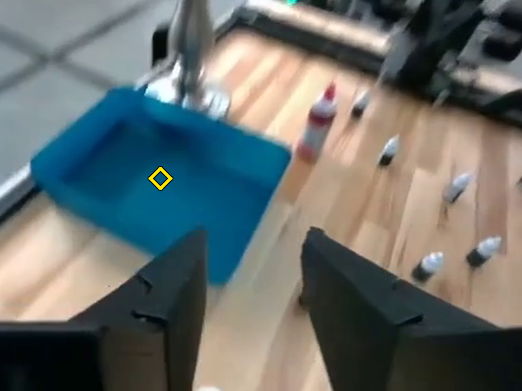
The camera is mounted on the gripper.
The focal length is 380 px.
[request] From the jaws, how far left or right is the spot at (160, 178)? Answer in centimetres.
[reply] Left: 9.7 centimeters.
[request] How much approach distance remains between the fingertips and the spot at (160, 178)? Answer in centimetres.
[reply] ~37.1 centimeters.
